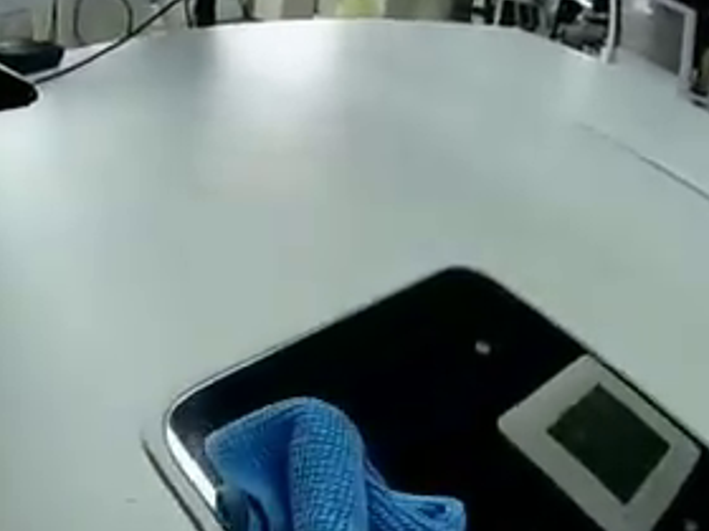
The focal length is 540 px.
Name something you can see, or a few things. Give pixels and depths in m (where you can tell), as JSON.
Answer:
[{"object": "dark mirror", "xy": [576, 524]}, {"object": "blue cleaning cloth", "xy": [335, 509], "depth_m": 0.103}, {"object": "white counter", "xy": [300, 147], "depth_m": 0.347}]

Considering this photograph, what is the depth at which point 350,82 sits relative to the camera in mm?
504

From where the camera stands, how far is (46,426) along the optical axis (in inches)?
5.79

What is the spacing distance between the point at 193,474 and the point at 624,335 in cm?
19.9

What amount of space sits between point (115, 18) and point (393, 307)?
282.5 cm

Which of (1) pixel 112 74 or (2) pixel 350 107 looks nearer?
(2) pixel 350 107

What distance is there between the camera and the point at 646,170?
0.455 meters

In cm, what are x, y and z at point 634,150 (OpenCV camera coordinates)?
(29.1, -12.6, 49.6)

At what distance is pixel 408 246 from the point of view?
0.262m

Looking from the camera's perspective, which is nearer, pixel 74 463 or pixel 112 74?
pixel 74 463

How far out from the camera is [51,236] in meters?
0.234

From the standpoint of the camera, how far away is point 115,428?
15.2 cm

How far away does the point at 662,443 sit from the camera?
0.568ft

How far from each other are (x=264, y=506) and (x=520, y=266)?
0.191 meters

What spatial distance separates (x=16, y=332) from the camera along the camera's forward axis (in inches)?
7.05

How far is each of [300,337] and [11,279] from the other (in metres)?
0.135

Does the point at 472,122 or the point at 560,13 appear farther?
the point at 560,13

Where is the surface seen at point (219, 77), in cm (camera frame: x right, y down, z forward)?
(-12.4, -18.2, 47.6)
